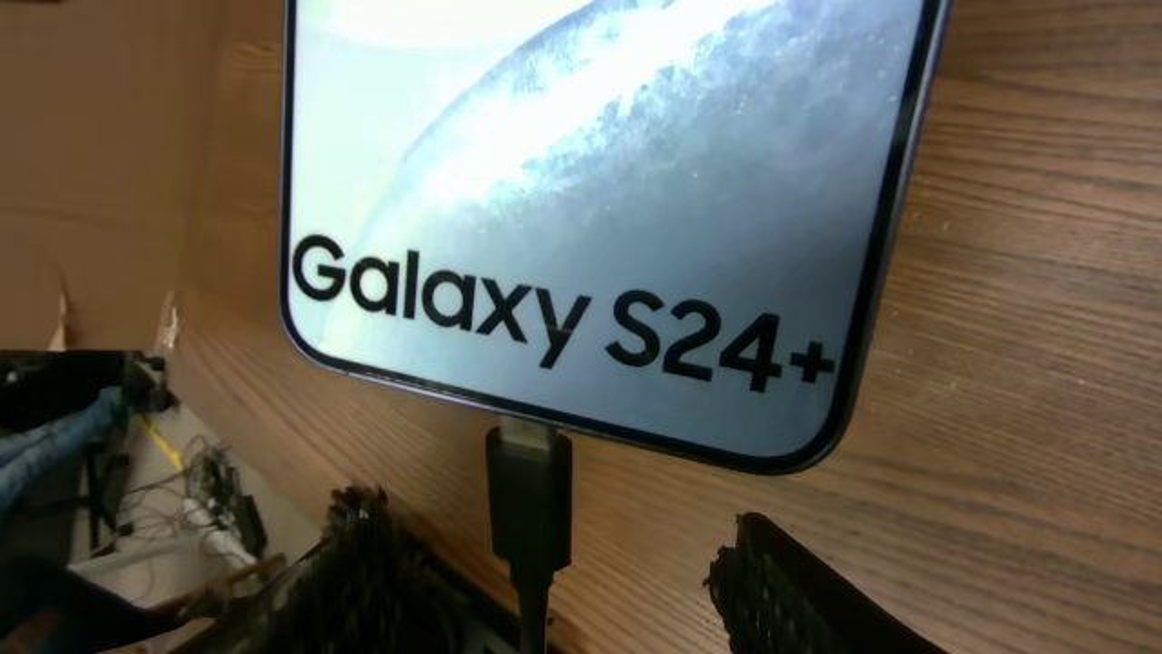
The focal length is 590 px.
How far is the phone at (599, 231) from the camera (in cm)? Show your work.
True span ≈ 7.4 cm
Endpoints: (281, 226), (891, 236)
Span in pixels = sqrt((891 - 281)^2 + (236 - 226)^2) = 610 px
Depth = focal length * true span / span in pixels = 590 * 7.4 / 610 = 7.2 cm
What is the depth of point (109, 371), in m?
2.95
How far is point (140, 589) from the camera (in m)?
2.57
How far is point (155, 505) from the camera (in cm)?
271.3
